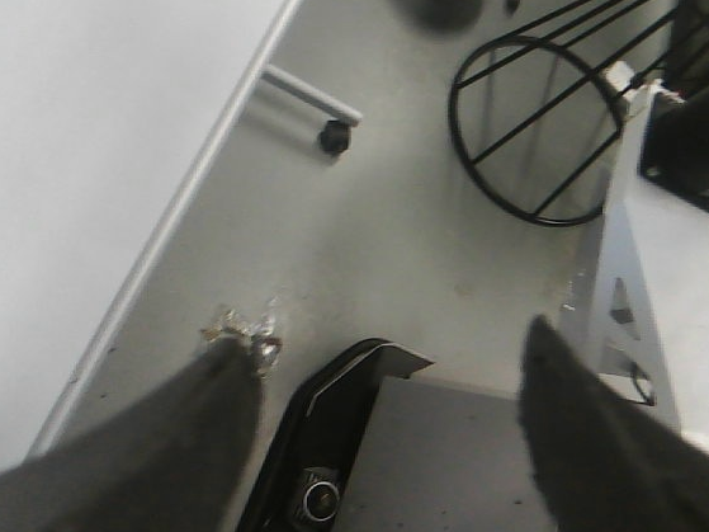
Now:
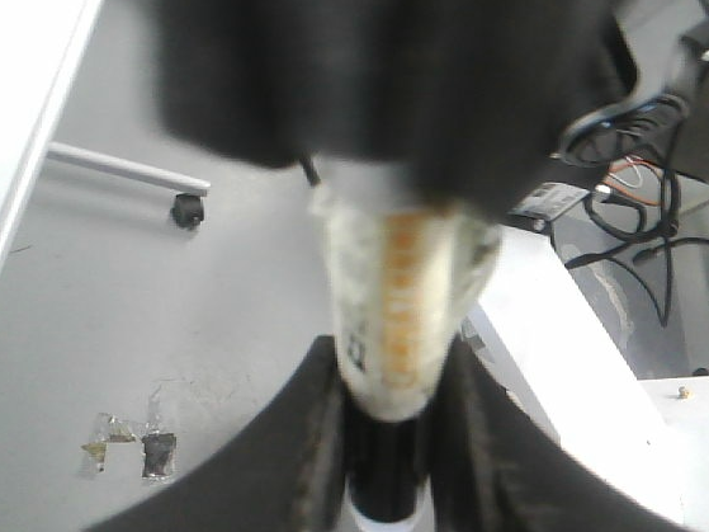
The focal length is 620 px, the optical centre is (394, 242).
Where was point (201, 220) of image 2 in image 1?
[344, 149]
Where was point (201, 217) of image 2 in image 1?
[345, 146]
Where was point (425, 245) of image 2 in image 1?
moved
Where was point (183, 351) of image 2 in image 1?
[303, 267]
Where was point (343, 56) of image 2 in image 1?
moved
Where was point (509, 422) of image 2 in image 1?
on the gripper
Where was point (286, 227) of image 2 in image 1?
[419, 176]
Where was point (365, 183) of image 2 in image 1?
moved
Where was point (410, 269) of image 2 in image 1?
moved
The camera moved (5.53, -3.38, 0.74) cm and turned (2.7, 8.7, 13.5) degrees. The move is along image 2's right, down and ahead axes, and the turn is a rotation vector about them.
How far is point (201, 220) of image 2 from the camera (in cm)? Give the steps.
Match in image 1: (344, 149)
Lens distortion: small
Without the rotation = (344, 149) rotated by (-2.7, -8.7, -13.5) degrees = (231, 202)
Parallax in x = 231 - 201 = 30 px
Pixels from centre = 231 - 394 = -163 px
Depth = (focal length × move right - pixels from centre × move ahead) / parallax = (620 × 5.53 - (-163) × 0.74) / 30 = (3428.6 - (-120.62)) / 30 = 3549.22 / 30 = 118.3 cm
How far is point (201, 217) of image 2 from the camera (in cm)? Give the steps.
Match in image 1: (345, 146)
Lens distortion: small
Without the rotation = (345, 146) rotated by (-2.7, -8.7, -13.5) degrees = (231, 199)
Parallax in x = 231 - 201 = 30 px
Pixels from centre = 231 - 394 = -163 px
Depth = (focal length × move right - pixels from centre × move ahead) / parallax = (620 × 5.53 - (-163) × 0.74) / 30 = (3428.6 - (-120.62)) / 30 = 3549.22 / 30 = 118.3 cm
